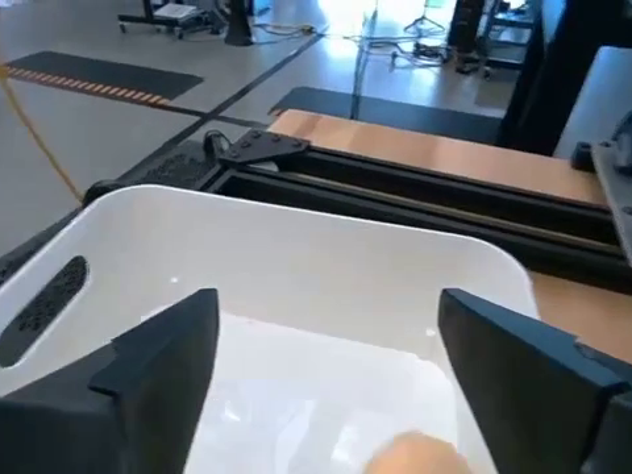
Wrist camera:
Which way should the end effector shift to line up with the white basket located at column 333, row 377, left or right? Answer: Confirmed: right.
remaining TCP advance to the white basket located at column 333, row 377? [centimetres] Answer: 8.1 centimetres ahead.
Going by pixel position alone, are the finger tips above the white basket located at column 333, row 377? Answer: Yes.
